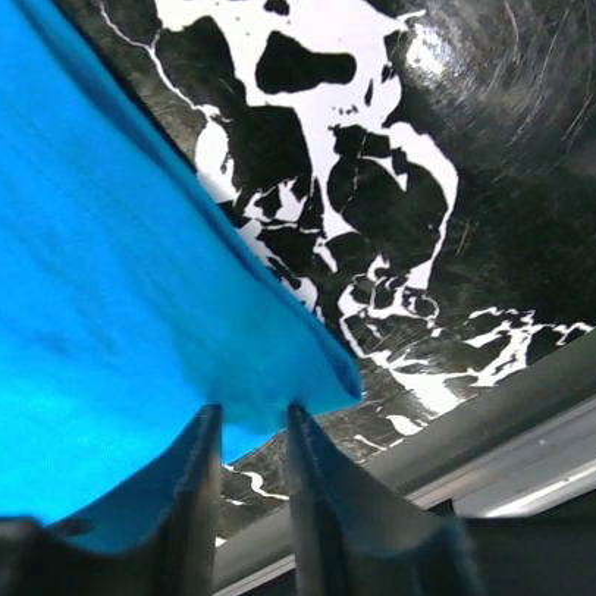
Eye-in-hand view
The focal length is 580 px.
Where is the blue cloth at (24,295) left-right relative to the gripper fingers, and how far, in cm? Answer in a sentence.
I need to move sideways to line up with the blue cloth at (24,295), and the move is 5.5 centimetres to the left.
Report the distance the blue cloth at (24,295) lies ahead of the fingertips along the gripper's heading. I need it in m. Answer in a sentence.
Moving straight along its axis, the tool tip reaches the level of the blue cloth at (24,295) after 0.017 metres.
